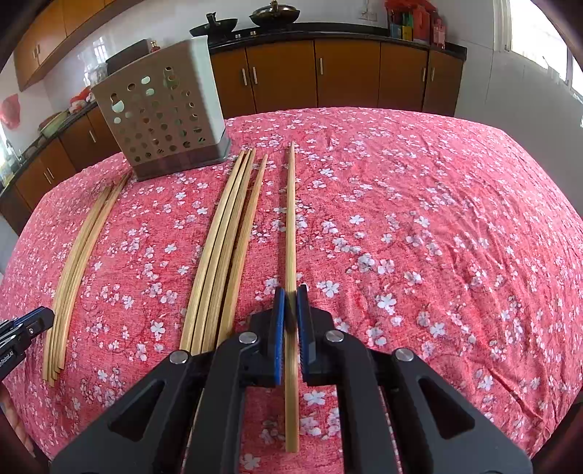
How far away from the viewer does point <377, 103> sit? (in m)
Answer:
Approximately 1.229 m.
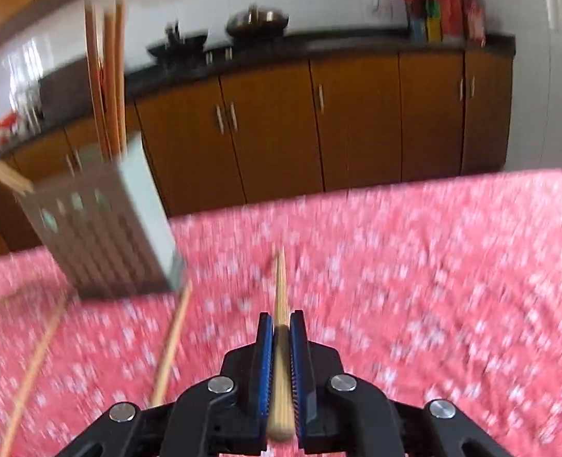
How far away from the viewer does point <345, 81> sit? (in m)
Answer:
Approximately 1.271 m.
